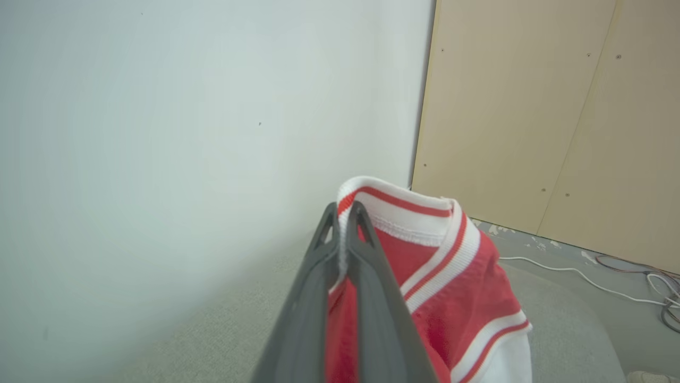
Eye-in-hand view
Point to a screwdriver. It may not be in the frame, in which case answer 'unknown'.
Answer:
unknown
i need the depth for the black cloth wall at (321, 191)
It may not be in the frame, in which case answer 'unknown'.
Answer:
unknown
